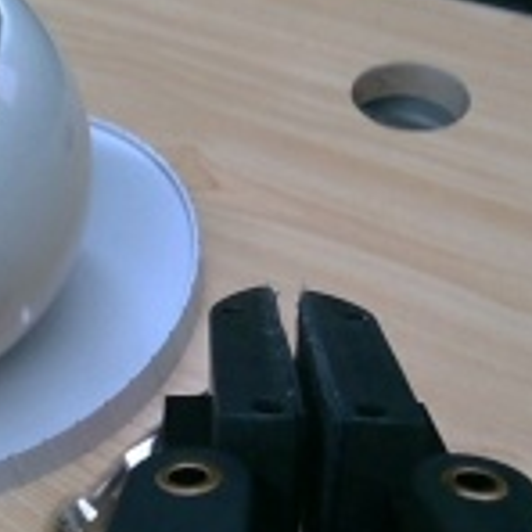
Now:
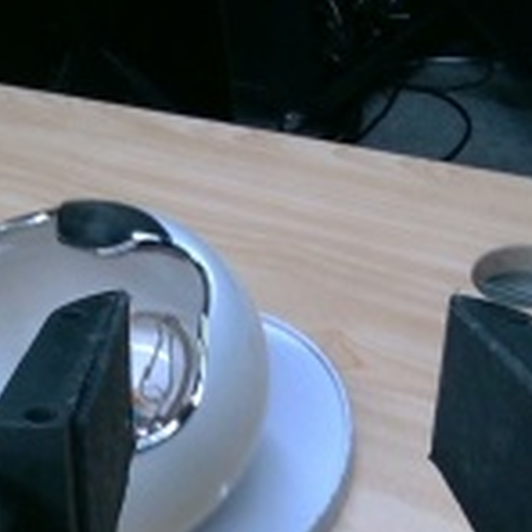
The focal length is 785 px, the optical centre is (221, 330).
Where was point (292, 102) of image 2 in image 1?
out of view
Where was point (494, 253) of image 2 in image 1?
[377, 70]
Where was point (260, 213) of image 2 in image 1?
[108, 13]
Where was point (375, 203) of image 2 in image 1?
[245, 8]
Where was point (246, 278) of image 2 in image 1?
[84, 82]
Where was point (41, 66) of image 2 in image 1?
out of view
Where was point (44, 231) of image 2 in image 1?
out of view
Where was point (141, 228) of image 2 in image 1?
out of view
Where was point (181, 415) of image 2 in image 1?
out of view
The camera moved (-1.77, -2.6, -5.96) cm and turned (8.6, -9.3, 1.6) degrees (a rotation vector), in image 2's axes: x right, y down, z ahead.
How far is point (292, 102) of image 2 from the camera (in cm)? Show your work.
In image 1: out of view, so can't triangulate
Depth by eye ~ 165.8 cm
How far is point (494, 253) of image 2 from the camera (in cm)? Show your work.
In image 1: (377, 70)
Lens distortion: small
Without the rotation = (377, 70) rotated by (-8.6, 9.3, -1.6) degrees = (500, 181)
Parallax in y = 181 - 253 = -72 px
Pixels from centre = 181 - 330 = -149 px
Depth = (focal length * move down - pixels from centre * move ahead) / parallax = (785 * (-2.6) - (-149) * (-5.96)) / (-72) = (-2041 - 888.04) / (-72) = -2929.04 / (-72) = 40.7 cm
